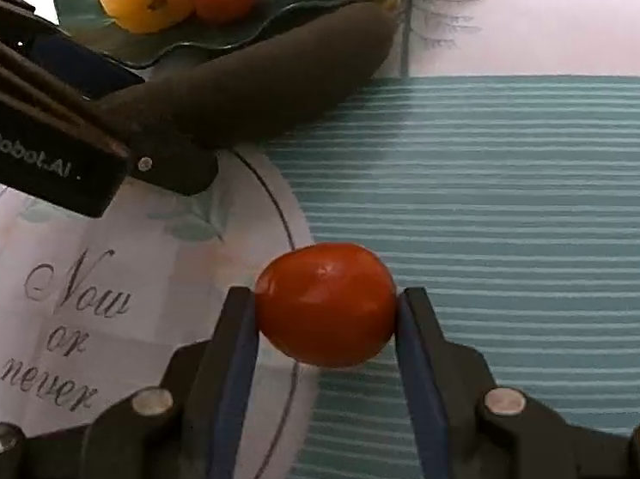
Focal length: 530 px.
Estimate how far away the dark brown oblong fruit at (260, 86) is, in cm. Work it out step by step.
Physical span ≈ 3.3 cm
Opposite edges: (246, 48), (279, 135)
Span in the image = √((279 - 246)² + (135 - 48)²) = 93 px
Depth = focal length × physical span / span in the image = 530 × 3.3 / 93 = 18.8 cm
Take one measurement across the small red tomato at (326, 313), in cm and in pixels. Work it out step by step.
Physical span ≈ 2.9 cm
Opposite edges: (326, 242), (326, 368)
Span in the image = 368 - 242 = 126 px
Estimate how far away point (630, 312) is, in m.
0.12
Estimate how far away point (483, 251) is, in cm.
14.9
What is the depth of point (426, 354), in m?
0.09
